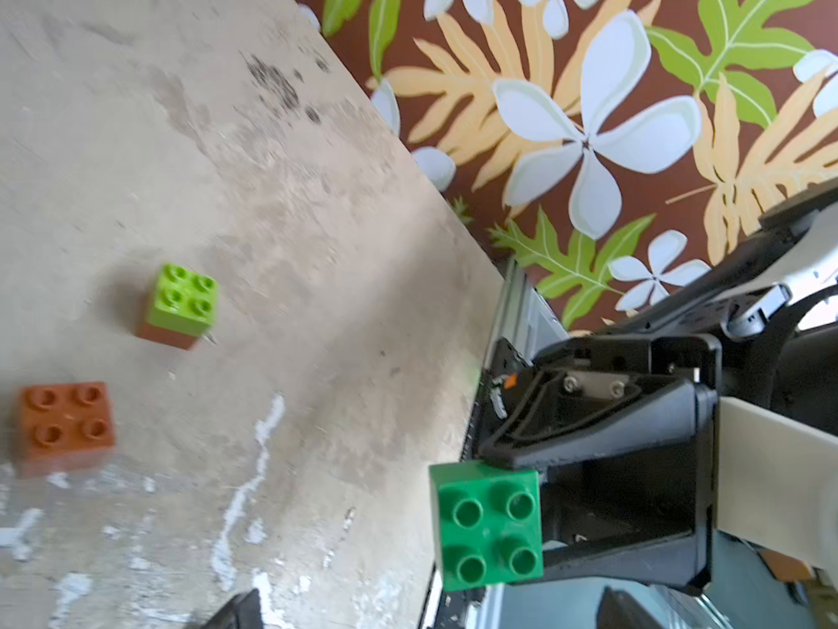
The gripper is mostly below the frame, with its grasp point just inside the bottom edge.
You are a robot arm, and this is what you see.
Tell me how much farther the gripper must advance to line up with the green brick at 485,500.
roughly 3.7 cm
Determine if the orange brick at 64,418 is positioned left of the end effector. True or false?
true
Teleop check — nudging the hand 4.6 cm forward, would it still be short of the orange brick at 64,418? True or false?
true
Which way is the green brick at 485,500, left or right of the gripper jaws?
right
